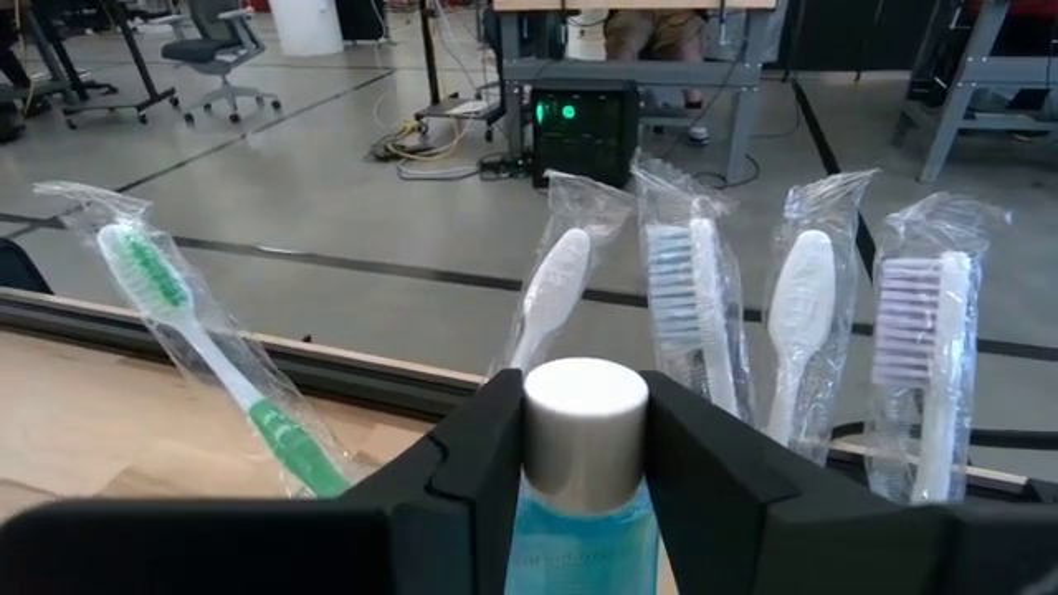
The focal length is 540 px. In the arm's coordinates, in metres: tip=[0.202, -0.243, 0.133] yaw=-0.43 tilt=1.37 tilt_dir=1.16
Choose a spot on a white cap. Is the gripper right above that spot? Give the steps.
White cap: pixel (586, 394)
Going straight down, the gripper lands at: (581, 390)
Gap right in the picture ≈ 0.000 m
Gap up in the picture ≈ -0.012 m
Picture right, in the arm's axes = (cos(yaw), sin(yaw)) = (cos(-0.43), sin(-0.43)) = (0.909, -0.417)
Picture up, in the arm's axes = (-sin(yaw), cos(yaw)) = (0.417, 0.909)
Move = gap right × picture right + gap up × picture up = 0.000 × (0.909, -0.417) + (-0.012) × (0.417, 0.909) = (-0.005, -0.011) m
New position = tip + move = (0.202, -0.243) + (-0.005, -0.011) = (0.197, -0.254) m
Distance to move = √((-0.005)² + (-0.011)²) = 0.012 m
Lined up (within 0.02 m)? 0.012 < 0.02, so yes
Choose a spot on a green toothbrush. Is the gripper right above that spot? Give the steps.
Green toothbrush: pixel (152, 283)
Going straight down, the gripper lands at: (581, 390)
Gap right in the picture ≈ -0.123 m
Gap up in the picture ≈ 0.054 m
Picture right, in the arm's axes = (cos(yaw), sin(yaw)) = (cos(-0.43), sin(-0.43)) = (0.909, -0.417)
Picture up, in the arm's axes = (-sin(yaw), cos(yaw)) = (0.417, 0.909)
Move = gap right × picture right + gap up × picture up = -0.123 × (0.909, -0.417) + 0.054 × (0.417, 0.909) = (-0.089, 0.100) m
New position = tip + move = (0.202, -0.243) + (-0.089, 0.100) = (0.113, -0.143) m
Distance to move = √((-0.089)² + 0.100²) = 0.134 m
Lined up (within 0.02 m)? 0.134 ≥ 0.02, so no
